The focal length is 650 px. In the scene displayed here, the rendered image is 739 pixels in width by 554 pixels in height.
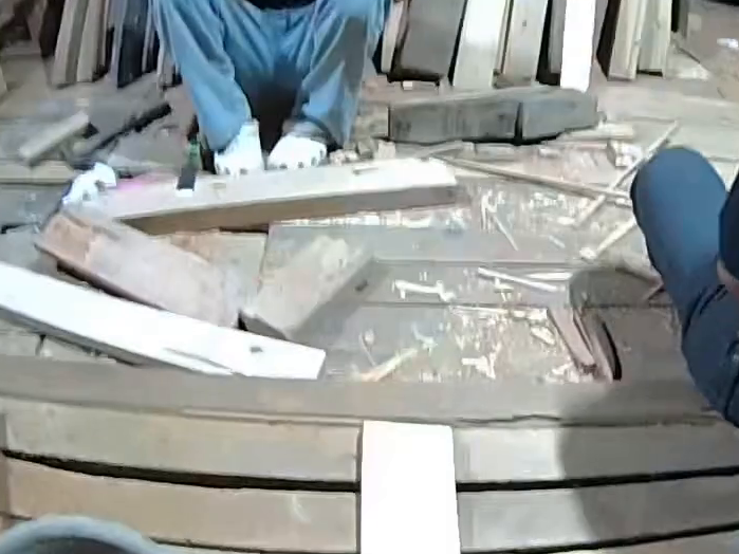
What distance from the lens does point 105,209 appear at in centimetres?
119.3

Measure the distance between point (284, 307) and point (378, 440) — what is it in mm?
343

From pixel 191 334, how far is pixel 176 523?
349 mm

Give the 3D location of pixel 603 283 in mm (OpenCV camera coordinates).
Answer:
(427, 12, 1132)

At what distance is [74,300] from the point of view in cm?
103.4

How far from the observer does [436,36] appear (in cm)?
165.3

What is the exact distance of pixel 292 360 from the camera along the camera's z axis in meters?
0.921

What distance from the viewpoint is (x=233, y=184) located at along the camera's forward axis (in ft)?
4.116

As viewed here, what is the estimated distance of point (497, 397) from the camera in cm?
81.5

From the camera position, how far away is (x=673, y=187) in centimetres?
85.0

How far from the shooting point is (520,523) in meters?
0.692

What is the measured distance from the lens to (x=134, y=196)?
1.240 meters

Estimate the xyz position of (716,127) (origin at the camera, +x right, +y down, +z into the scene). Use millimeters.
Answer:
(900, -411, 1516)

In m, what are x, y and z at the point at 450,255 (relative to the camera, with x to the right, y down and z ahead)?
(0.149, -0.039, 1.181)
